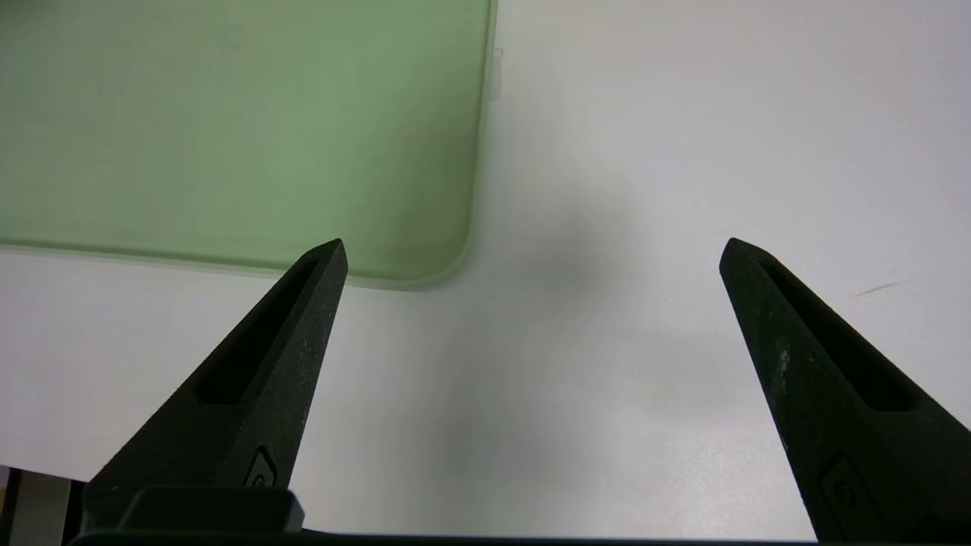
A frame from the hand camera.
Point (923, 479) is 18.9 centimetres above the tabletop.
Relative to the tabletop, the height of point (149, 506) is 21.4 centimetres.
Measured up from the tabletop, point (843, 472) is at 17.7 centimetres.
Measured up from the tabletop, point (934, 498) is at 18.9 centimetres.
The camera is 26.2 centimetres above the tabletop.
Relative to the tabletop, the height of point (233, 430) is 20.1 centimetres.
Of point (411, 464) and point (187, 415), point (411, 464) is lower.
